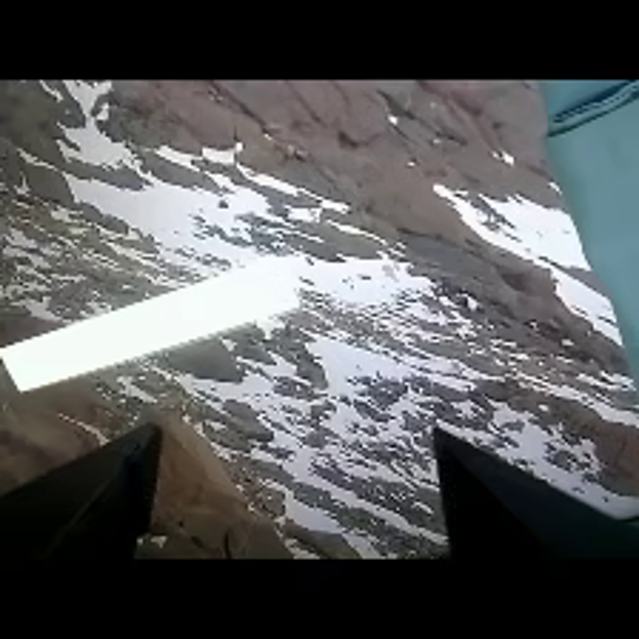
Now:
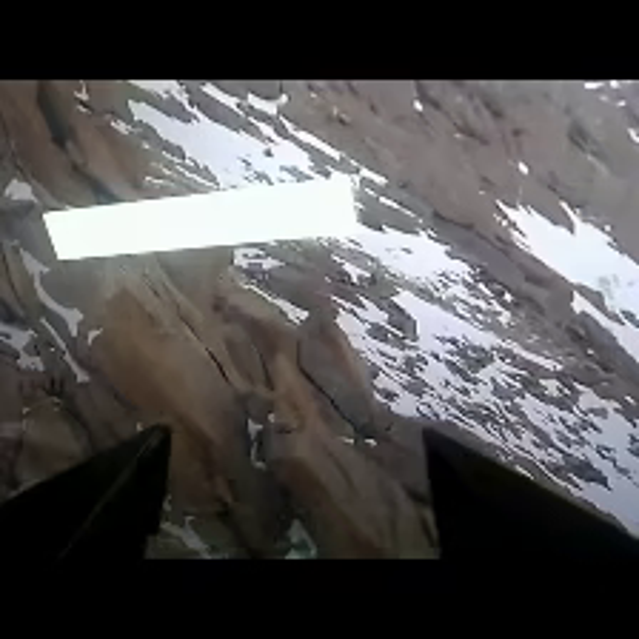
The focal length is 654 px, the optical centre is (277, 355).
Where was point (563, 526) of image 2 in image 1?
on the gripper
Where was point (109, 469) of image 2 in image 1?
on the gripper
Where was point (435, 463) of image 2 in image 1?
on the gripper
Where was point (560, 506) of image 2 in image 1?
on the gripper
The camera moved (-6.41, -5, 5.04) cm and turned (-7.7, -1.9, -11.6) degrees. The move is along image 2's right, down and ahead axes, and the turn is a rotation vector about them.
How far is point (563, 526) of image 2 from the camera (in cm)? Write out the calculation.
Match in image 1: it moves with the camera, so can't triangulate
Depth ~ 11.1 cm
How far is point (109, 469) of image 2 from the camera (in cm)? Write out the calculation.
Match in image 1: it moves with the camera, so can't triangulate
Depth ~ 13.1 cm
